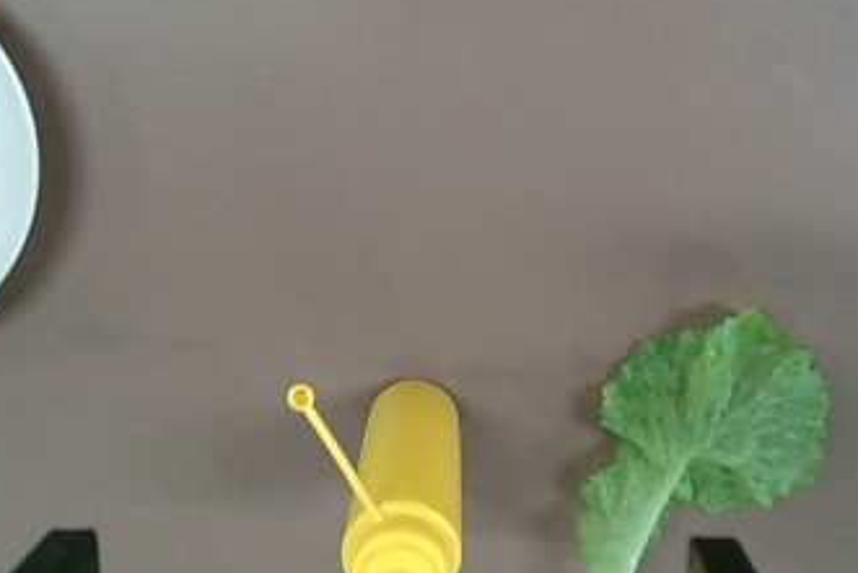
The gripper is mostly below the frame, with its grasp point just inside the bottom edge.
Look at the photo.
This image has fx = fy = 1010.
Operator: Measure how far the lettuce at 719,418 is from the gripper's fingertips.
(a) 14.8 inches
(b) 21.9 inches
Robot: (a) 14.8 inches
